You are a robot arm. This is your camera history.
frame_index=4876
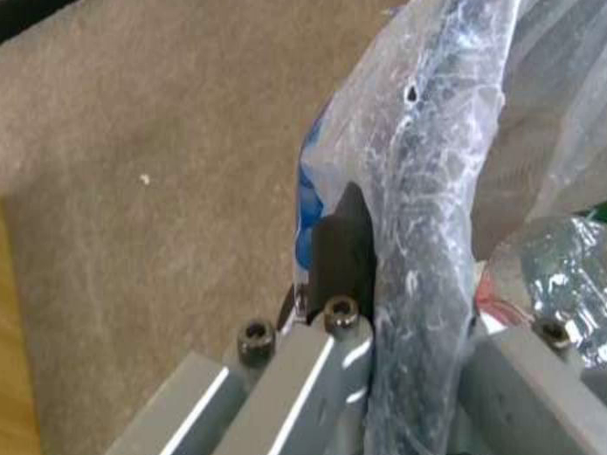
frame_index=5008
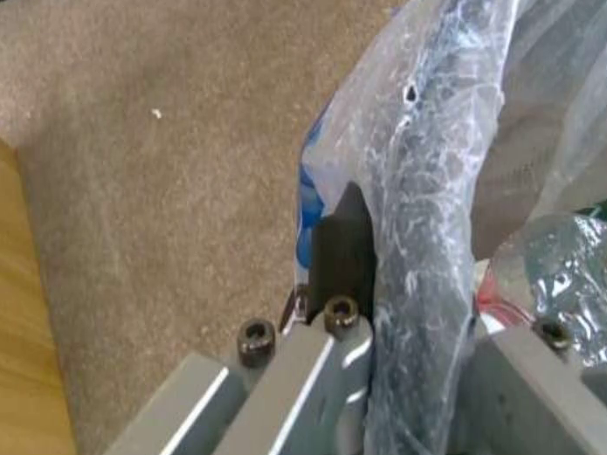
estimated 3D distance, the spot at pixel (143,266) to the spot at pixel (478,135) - 43 cm
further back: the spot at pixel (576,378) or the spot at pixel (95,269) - the spot at pixel (95,269)
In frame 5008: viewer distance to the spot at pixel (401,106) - 10 cm
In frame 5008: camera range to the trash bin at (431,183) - 9 cm
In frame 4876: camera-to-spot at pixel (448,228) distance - 9 cm
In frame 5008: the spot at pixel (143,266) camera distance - 46 cm
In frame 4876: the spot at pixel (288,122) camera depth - 57 cm
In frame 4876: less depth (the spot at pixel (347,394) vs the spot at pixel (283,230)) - the spot at pixel (347,394)
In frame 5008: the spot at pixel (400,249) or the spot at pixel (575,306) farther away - the spot at pixel (575,306)
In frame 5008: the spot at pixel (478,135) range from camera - 9 cm
